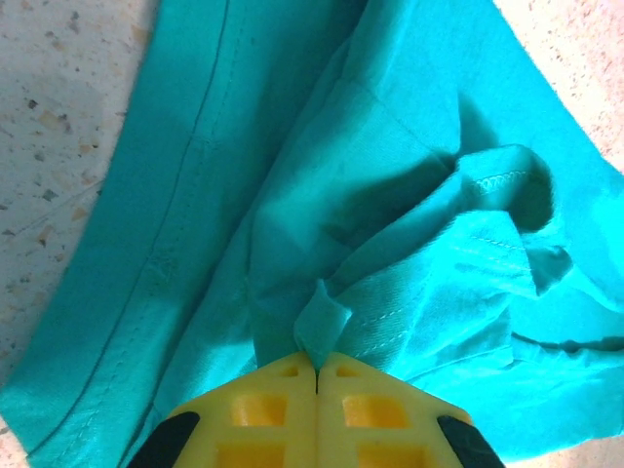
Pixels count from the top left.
The surface at x=350, y=32 lies at a distance from the surface at x=323, y=341 of about 3.8 in.
The estimated depth of the surface at x=123, y=58 from the camera is 3.5 in.
In this image, the depth of the surface at x=430, y=378 is roughly 7.3 in.
From the look of it, the surface at x=496, y=435 is 10.1 in from the camera.
In this image, the depth of the surface at x=323, y=341 is roughly 3.5 in.
